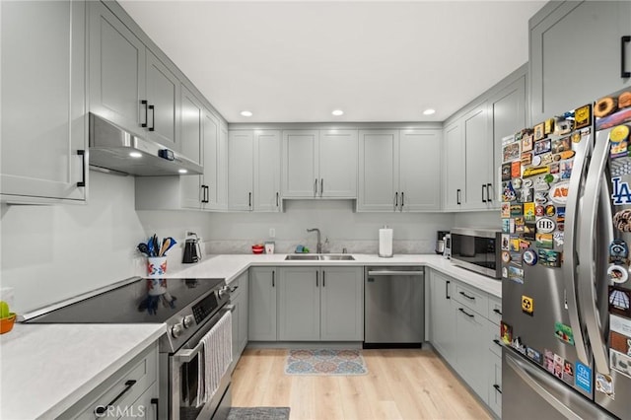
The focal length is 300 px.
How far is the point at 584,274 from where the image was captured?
3.41ft

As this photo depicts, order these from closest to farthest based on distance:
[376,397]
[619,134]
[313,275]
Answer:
[619,134], [376,397], [313,275]

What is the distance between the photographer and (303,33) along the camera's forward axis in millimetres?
1751

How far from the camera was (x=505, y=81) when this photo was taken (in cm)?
229

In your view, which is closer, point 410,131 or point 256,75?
point 256,75

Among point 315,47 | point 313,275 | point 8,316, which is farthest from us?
point 313,275

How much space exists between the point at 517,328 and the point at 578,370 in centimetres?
32

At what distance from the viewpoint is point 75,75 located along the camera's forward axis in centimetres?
123

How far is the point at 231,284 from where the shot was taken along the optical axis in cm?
252

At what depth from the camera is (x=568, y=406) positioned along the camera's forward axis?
1.17 m

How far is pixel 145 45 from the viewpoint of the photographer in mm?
1777

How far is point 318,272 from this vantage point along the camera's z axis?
3.09 meters

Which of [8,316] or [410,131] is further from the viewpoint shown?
[410,131]

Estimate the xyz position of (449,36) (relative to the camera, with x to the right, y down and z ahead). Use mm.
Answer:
(804, -1041, 1788)

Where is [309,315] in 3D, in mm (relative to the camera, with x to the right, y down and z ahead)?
(-67, 1091, 3088)

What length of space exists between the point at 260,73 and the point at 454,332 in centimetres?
264

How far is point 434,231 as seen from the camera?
3723 mm

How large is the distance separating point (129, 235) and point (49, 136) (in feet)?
3.92

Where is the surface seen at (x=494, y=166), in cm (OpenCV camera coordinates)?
(146, -36, 243)

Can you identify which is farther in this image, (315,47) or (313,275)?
(313,275)

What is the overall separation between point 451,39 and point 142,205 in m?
2.39

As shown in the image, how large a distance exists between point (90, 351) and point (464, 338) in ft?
7.93

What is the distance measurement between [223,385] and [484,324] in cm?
183
